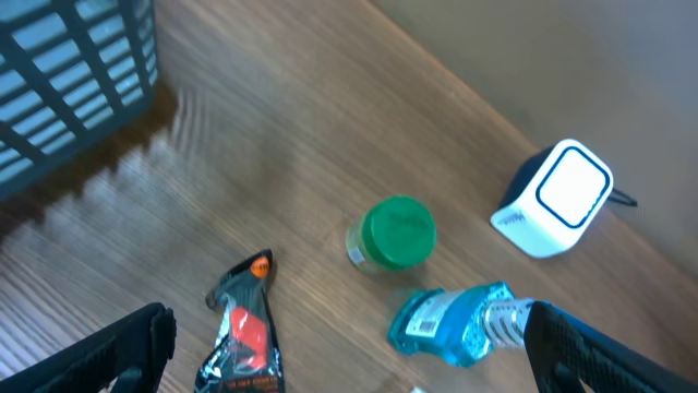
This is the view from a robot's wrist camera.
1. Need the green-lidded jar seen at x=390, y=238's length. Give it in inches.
3.7 inches.
